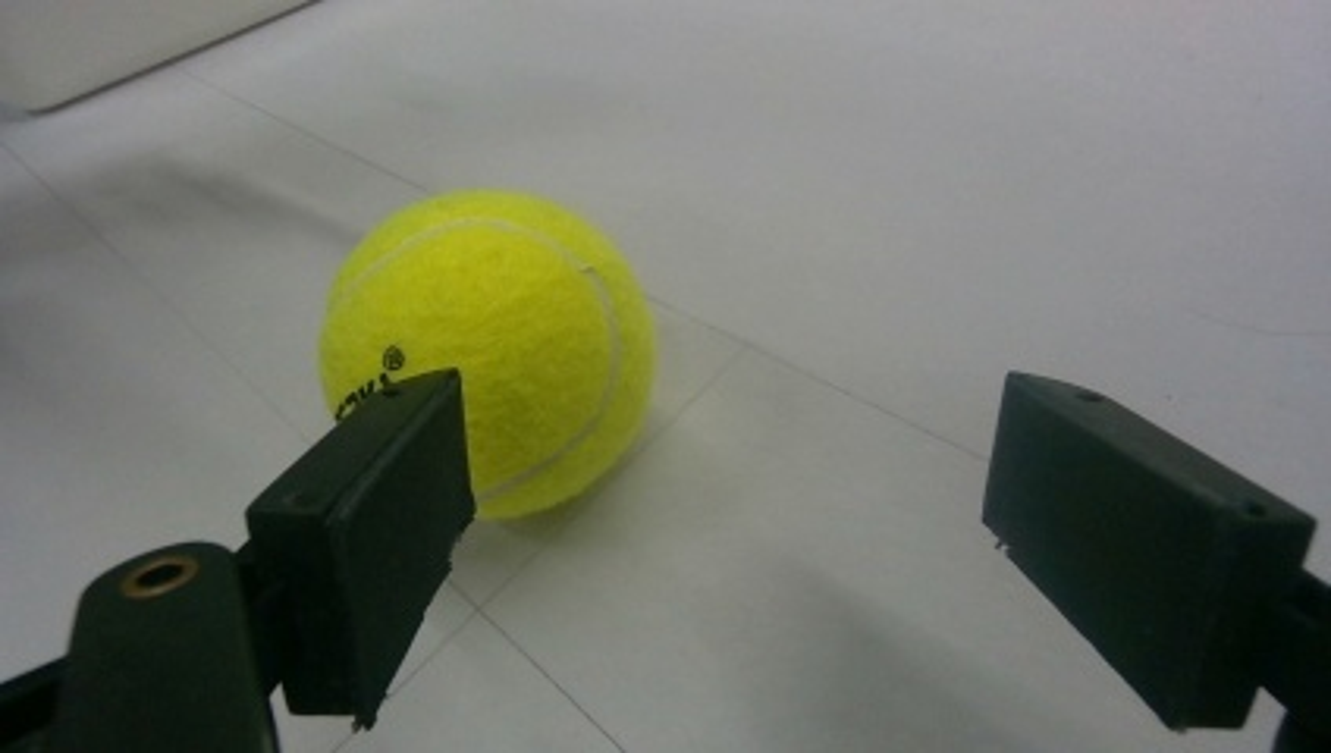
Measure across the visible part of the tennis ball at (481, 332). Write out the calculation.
True span ~ 6.3 cm
Opposite edges: (358, 247), (631, 437)
Apparent span = sqrt((631 - 358)**2 + (437 - 247)**2) = 333 px
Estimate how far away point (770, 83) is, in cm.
28.3
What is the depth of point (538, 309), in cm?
11.8
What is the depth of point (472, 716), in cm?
12.8
